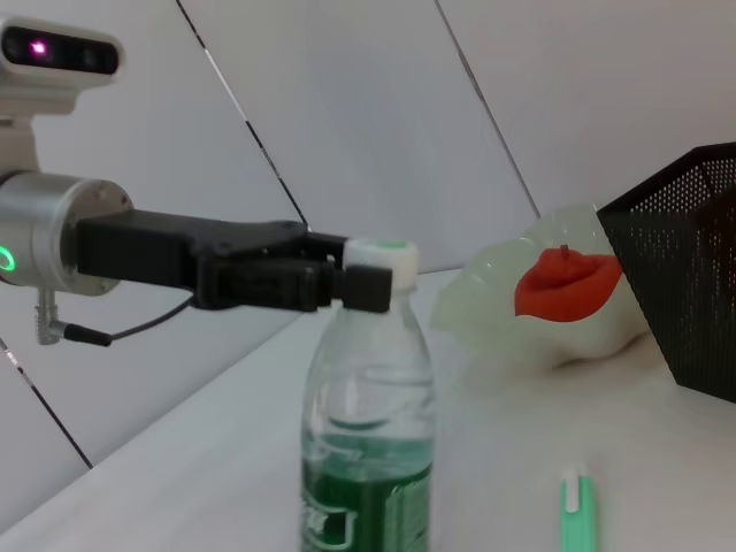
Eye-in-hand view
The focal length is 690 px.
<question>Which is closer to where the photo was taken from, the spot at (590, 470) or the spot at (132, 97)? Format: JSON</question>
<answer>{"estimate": "spot at (590, 470)"}</answer>
